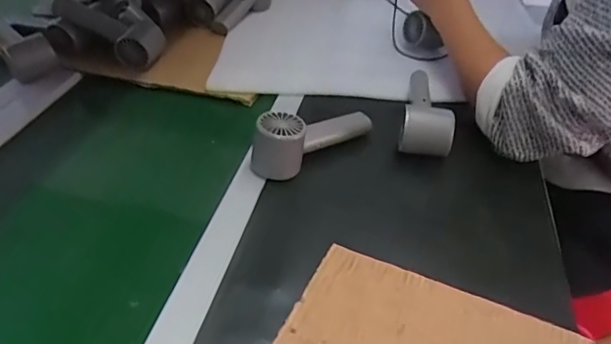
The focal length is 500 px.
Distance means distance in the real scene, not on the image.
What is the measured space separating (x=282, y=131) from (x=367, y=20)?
38.9 cm

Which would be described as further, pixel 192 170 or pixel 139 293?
pixel 192 170

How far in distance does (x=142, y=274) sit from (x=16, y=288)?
4.31 inches

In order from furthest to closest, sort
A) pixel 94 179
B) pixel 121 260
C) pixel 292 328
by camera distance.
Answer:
pixel 94 179 → pixel 121 260 → pixel 292 328

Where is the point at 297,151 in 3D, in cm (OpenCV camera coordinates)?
(-0.8, -2.2, 53.2)

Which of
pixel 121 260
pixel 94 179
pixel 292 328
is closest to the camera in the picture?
pixel 292 328

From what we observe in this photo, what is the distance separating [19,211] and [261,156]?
0.791 feet

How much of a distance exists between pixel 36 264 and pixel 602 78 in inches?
22.44

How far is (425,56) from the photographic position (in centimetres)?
78.1

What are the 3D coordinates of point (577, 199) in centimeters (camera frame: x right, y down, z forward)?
(38.9, 4.0, 71.8)

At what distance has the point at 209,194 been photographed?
556mm

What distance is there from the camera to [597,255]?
0.745 m

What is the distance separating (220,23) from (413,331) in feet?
1.992

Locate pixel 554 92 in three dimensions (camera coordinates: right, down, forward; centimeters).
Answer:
(25.8, -8.2, 52.1)

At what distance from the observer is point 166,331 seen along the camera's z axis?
17.17 inches

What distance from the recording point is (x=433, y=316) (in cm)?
41.8

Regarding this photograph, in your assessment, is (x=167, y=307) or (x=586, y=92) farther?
(x=586, y=92)

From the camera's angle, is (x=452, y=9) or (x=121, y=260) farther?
(x=452, y=9)

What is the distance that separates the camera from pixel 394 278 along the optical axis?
447mm

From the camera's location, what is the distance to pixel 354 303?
0.421m

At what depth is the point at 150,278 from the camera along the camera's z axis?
1.494 ft

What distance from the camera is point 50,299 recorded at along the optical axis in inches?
17.56

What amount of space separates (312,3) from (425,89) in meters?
0.319
